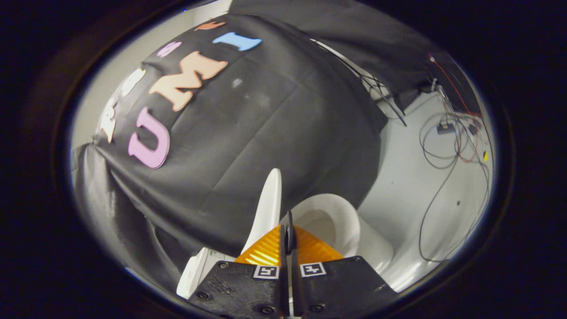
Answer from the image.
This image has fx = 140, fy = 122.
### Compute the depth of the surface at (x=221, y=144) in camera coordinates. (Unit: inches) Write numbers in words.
twenty-one inches

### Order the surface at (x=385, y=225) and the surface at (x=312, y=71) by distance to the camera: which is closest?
the surface at (x=385, y=225)

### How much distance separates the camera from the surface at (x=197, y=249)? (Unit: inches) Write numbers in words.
nineteen inches

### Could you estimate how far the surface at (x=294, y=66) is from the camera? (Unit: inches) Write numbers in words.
nineteen inches

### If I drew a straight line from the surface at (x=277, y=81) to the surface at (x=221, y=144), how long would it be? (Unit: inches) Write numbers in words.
fifteen inches

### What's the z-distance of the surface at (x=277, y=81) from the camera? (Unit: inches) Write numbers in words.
twenty inches

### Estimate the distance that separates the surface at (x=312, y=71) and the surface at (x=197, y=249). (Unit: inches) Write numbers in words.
forty-five inches

